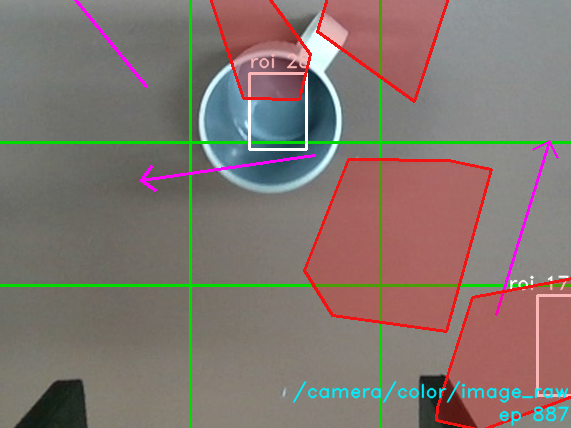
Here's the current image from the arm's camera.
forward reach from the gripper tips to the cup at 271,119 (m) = 0.261
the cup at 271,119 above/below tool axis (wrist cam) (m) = up: 0.074
